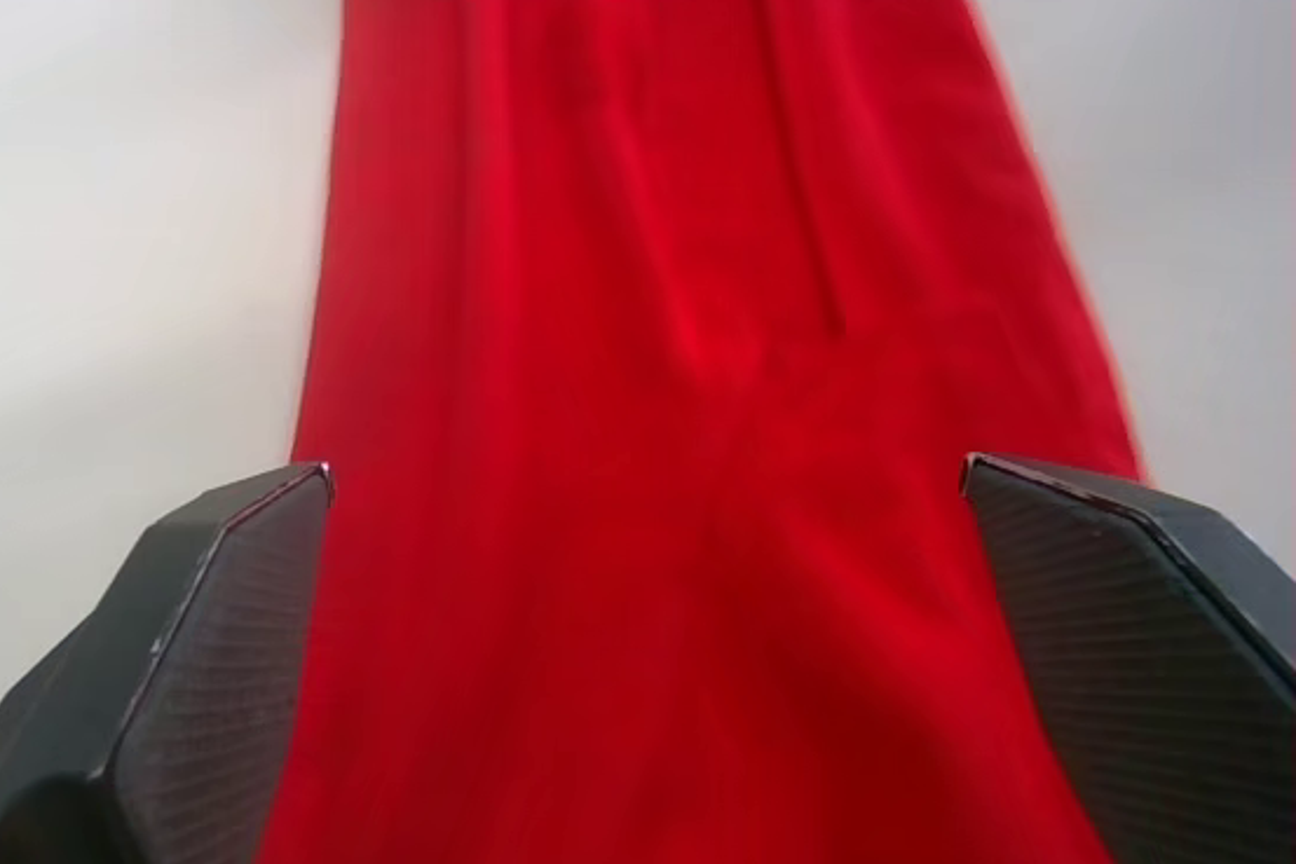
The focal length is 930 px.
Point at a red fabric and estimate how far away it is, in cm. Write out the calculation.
Pixel: (694, 272)
Opposite edges: (303, 414), (1121, 414)
Size in pixels = 1121 - 303 = 818 px
Real size ≈ 15.3 cm
Depth = focal length × real size / size in pixels = 930 × 15.3 / 818 = 17.4 cm
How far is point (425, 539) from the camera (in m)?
0.16
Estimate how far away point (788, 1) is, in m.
0.22
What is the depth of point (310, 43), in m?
0.24
